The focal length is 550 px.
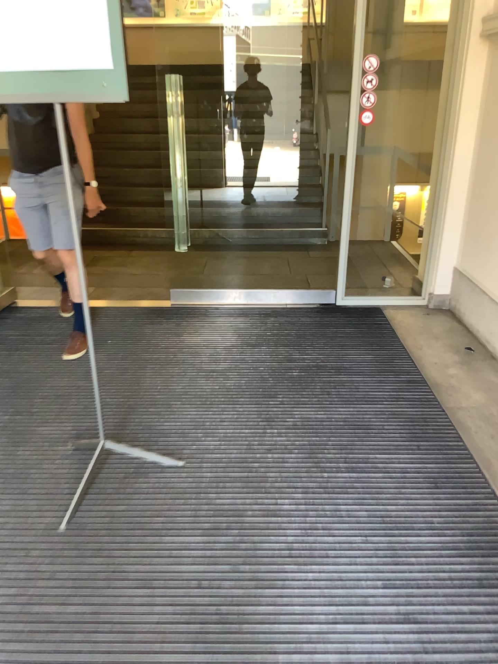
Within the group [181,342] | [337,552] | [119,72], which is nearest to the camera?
[119,72]

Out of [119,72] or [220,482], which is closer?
[119,72]

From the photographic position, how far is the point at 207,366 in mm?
3178

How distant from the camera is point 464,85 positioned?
11.4 feet

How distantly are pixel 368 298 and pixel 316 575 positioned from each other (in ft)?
8.73

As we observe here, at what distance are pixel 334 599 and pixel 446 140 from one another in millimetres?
3042

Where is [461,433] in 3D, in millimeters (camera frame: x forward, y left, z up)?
(2516, -971, -493)

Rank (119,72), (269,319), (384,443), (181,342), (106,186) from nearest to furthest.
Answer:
(119,72) → (384,443) → (181,342) → (269,319) → (106,186)

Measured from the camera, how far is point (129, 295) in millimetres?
4234

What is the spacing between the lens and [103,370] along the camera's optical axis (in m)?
3.10

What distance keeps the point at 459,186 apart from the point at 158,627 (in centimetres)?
325

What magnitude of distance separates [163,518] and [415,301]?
2729mm

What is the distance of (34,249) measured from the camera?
338 centimetres

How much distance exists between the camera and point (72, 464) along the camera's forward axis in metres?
2.31

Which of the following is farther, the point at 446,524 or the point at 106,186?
the point at 106,186

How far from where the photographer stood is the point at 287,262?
191 inches

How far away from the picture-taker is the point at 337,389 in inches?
115

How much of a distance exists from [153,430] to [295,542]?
2.99ft

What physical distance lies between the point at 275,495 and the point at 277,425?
495 millimetres

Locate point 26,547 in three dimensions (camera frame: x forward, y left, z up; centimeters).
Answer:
(190, 76, -76)

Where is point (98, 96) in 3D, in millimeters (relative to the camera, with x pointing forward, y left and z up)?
(1670, 450, 690)

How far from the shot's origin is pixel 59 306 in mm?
3801

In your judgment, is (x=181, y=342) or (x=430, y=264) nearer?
(x=181, y=342)
